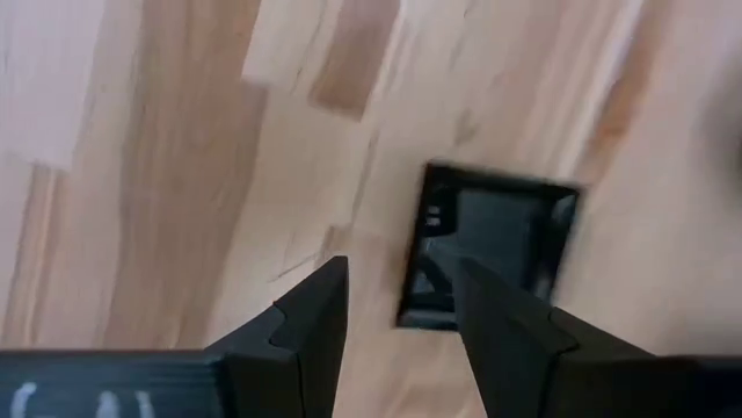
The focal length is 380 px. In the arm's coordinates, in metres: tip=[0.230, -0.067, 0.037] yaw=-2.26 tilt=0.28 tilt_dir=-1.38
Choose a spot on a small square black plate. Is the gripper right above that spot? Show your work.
Small square black plate: at (493, 237)
Spot straight below the gripper: (382, 248)
Error right in the image ≈ 0.044 m
Error up in the image ≈ 0.003 m
Image right, in the arm's axes = (cos(yaw), sin(yaw)) = (cos(-2.26), sin(-2.26)) = (-0.636, -0.772)
Image up, in the arm's axes = (-sin(yaw), cos(yaw)) = (0.772, -0.636)
Move = error right · image right + error up · image up = 0.044 · (-0.636, -0.772) + 0.003 · (0.772, -0.636) = (-0.026, -0.036) m
New position = tip + move = (0.230, -0.067) + (-0.026, -0.036) = (0.204, -0.103) m
Length of the move = √((-0.026)² + (-0.036)²) = 0.044 m
Lined up (within 0.02 m)? 0.044 ≥ 0.02, so no
